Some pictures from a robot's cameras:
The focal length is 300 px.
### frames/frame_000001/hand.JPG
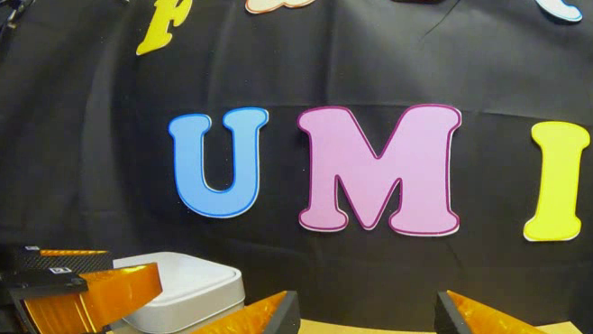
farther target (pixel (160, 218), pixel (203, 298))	pixel (160, 218)
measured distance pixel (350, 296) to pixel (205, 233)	44.3 centimeters
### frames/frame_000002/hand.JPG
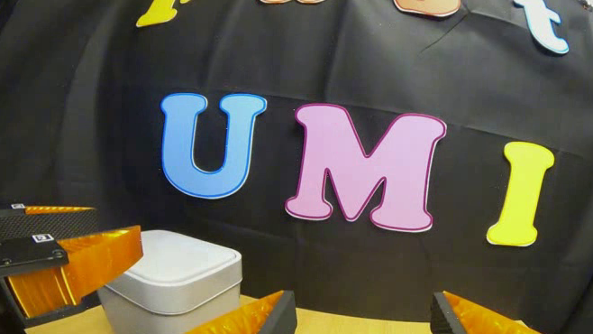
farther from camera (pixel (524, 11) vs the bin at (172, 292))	pixel (524, 11)
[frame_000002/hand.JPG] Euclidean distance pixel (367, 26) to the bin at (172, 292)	78.7 centimeters
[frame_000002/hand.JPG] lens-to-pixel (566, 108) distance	55.0 centimeters
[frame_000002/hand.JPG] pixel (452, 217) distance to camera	64.1 centimeters
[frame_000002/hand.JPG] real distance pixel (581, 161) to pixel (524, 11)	58.8 centimeters
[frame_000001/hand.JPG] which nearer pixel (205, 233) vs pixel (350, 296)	pixel (350, 296)
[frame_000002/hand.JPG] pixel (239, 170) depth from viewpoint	75.8 centimeters
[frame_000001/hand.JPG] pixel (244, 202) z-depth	73.8 centimeters
